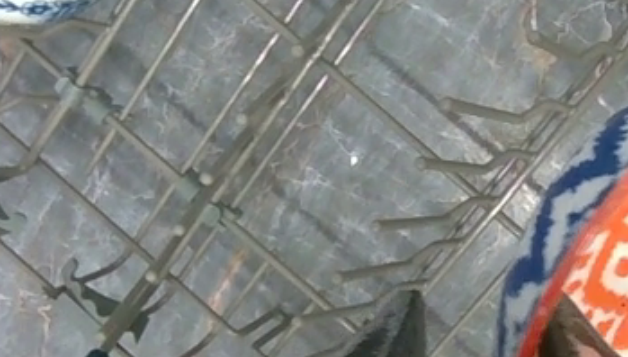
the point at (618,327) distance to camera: 152 millimeters
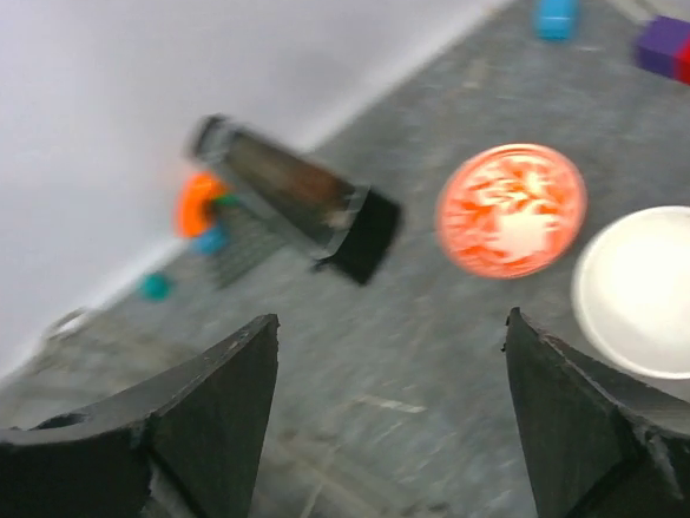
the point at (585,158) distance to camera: 433 millimeters
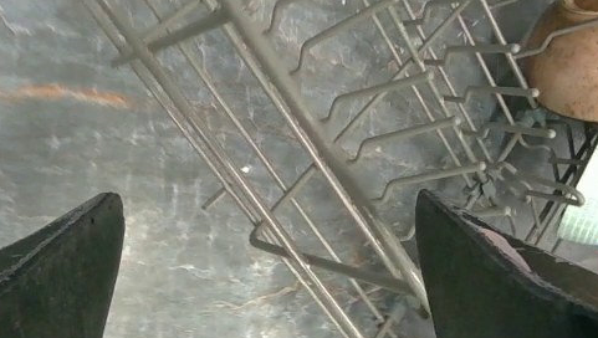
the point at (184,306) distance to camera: 300 millimeters
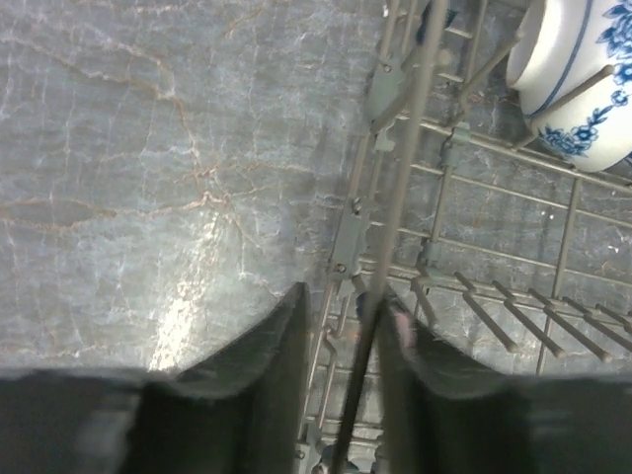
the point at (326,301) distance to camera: 281 millimeters
